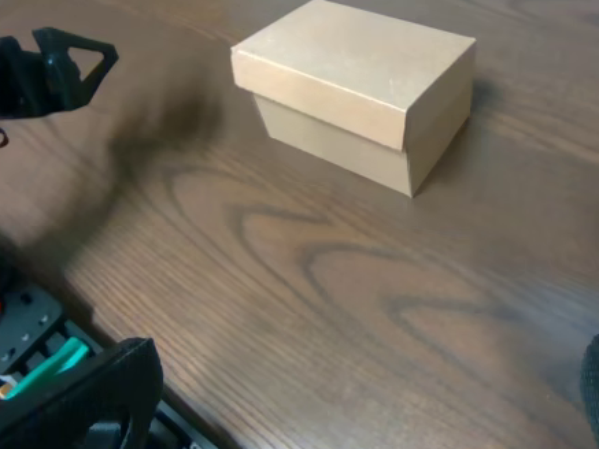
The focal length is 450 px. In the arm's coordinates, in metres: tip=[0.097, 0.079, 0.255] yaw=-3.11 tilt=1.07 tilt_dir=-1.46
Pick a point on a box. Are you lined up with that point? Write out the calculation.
Box: at (354, 74)
Where the gripper would land, going straight down: below the image
Offset right in the image ~ -0.035 m
Offset up in the image ~ 0.295 m
Image right, in the arm's axes = (cos(yaw), sin(yaw)) = (cos(-3.11), sin(-3.11)) = (-1.000, -0.032)
Image up, in the arm's axes = (-sin(yaw), cos(yaw)) = (0.032, -1.000)
Move = offset right * image right + offset up * image up = -0.035 * (-1.000, -0.032) + 0.295 * (0.032, -1.000) = (0.044, -0.294) m
Target = tip + move = (0.097, 0.079) + (0.044, -0.294) = (0.141, -0.215) m
Length of the move = sqrt(0.044**2 + (-0.294)**2) = 0.297 m
Lined up (within 0.02 m)? 0.297 >= 0.02, so no
